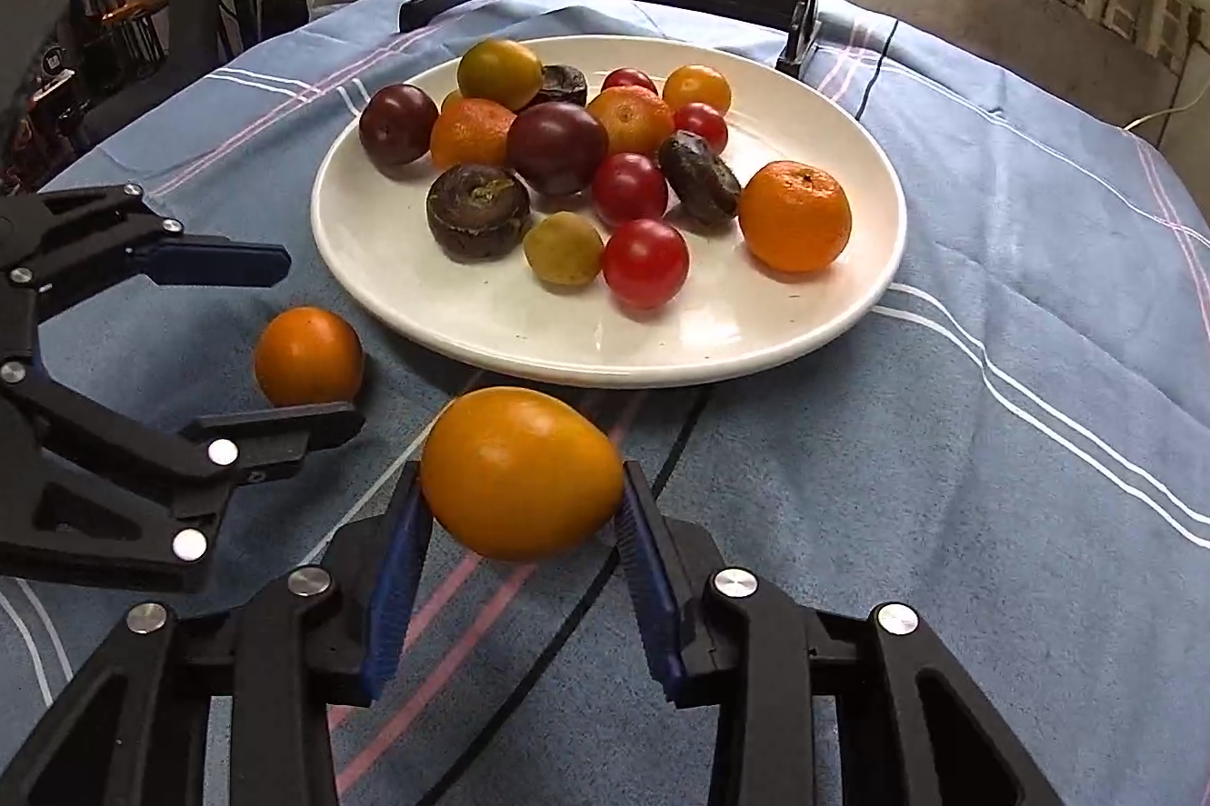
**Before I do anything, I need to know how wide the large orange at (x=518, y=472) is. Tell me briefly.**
Around 3.7 cm across.

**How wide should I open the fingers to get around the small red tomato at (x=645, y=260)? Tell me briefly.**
About 2.8 cm, judging by the image.

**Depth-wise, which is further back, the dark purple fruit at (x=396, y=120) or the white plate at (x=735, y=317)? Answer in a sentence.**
The dark purple fruit is the farther one.

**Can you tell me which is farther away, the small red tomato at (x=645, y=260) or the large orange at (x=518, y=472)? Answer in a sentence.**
That would be the small red tomato.

